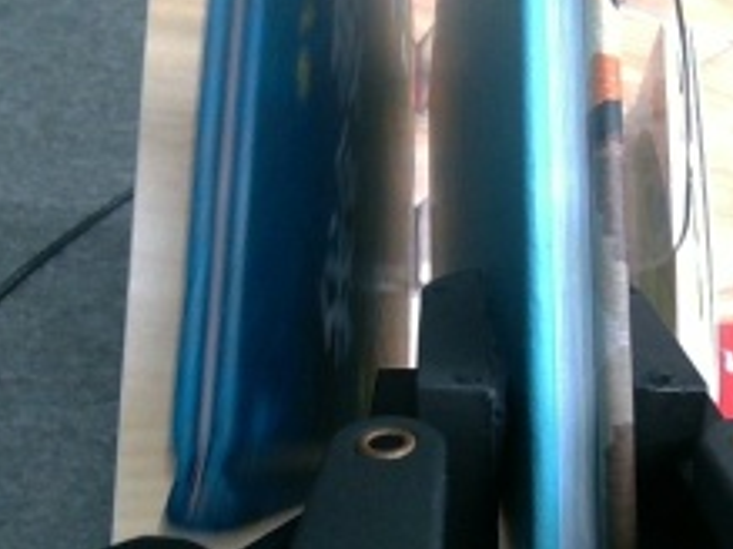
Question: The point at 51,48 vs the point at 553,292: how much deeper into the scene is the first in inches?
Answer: about 37.6 inches

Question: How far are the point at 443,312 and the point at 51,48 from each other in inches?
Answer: about 41.8 inches

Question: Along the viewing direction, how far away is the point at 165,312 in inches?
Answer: about 13.9 inches

